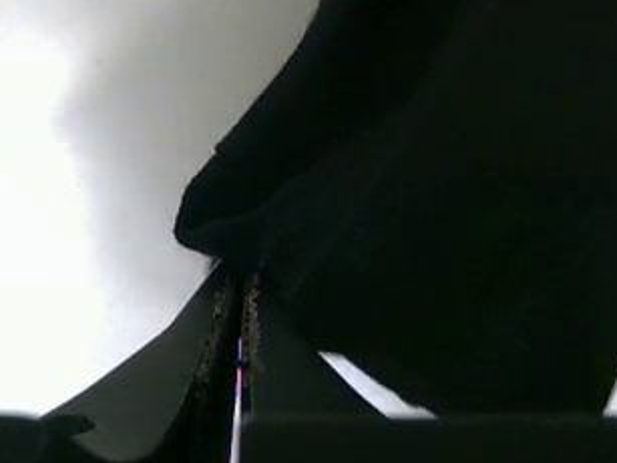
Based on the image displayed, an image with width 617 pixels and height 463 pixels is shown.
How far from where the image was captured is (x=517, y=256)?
1.168 ft

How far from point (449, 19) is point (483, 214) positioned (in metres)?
0.085

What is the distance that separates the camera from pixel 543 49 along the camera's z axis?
0.338 m

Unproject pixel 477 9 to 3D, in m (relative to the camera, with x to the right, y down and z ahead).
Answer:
(0.070, -0.092, 0.326)

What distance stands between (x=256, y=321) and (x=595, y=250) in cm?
28.6

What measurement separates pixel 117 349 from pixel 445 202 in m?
0.151

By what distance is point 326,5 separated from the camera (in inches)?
12.41

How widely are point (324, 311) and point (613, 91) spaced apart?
0.160m

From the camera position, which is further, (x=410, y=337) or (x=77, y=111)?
(x=410, y=337)

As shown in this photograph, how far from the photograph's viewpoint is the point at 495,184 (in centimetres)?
34.6

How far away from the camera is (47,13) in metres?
0.296

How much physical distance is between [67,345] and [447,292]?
0.535ft

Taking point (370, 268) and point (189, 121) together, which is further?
point (370, 268)

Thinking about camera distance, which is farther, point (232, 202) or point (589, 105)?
point (589, 105)

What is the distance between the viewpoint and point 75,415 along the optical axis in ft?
0.262

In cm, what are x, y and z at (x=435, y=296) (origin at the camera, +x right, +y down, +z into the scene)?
(5.5, 2.8, 35.0)

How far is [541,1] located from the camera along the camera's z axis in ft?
1.091

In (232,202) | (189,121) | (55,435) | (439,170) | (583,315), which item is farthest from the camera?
(583,315)

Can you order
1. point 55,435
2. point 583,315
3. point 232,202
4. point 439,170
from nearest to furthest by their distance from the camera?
point 55,435
point 232,202
point 439,170
point 583,315

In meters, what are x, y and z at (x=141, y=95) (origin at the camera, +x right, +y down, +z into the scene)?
(-0.066, -0.054, 0.310)

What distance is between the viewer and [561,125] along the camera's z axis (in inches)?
13.68

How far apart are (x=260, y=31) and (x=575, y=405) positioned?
0.737 ft

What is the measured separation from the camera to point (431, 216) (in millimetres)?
342
